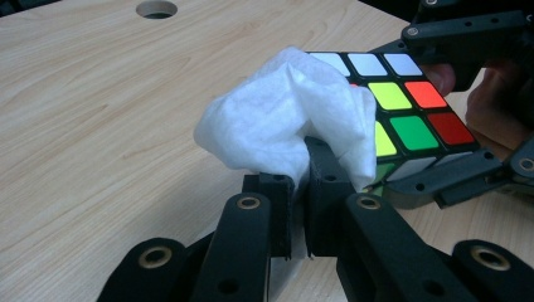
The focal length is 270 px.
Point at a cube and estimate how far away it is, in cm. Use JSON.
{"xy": [409, 107], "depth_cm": 13.4}
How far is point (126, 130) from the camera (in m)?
0.222
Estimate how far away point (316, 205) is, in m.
0.077
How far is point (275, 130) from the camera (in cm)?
9.1
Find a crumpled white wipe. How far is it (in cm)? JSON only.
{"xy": [290, 126], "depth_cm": 9.3}
